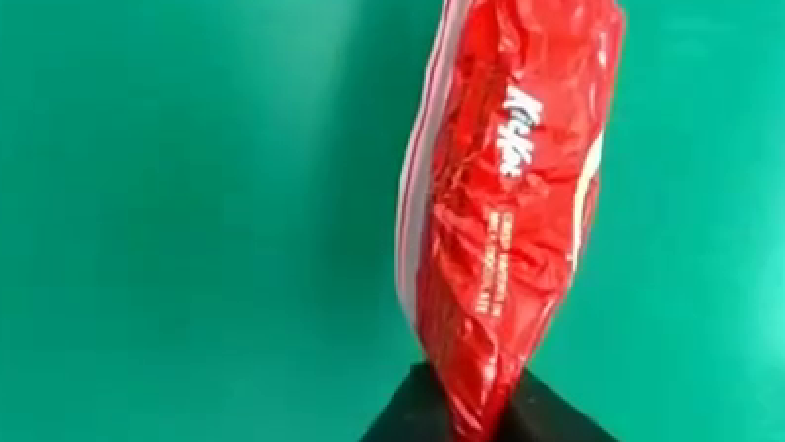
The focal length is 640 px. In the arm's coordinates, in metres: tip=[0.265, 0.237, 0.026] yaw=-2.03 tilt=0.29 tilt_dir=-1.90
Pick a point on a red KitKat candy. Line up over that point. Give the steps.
Red KitKat candy: at (513, 177)
Where the gripper would land: (420, 340)
Offset right in the picture: about 0.002 m
Offset up in the picture: about 0.040 m
Picture right, in the arm's axes = (cos(yaw), sin(yaw)) = (cos(-2.03), sin(-2.03)) = (-0.443, -0.896)
Picture up, in the arm's axes = (-sin(yaw), cos(yaw)) = (0.896, -0.443)
Move = offset right * picture right + offset up * picture up = 0.002 * (-0.443, -0.896) + 0.040 * (0.896, -0.443) = (0.035, -0.020) m
New position = tip + move = (0.265, 0.237) + (0.035, -0.020) = (0.300, 0.217) m
Length of the move = sqrt(0.035^2 + (-0.020)^2) = 0.040 m
Lined up before the move (within 0.02 m)? 0.040 >= 0.02, so no
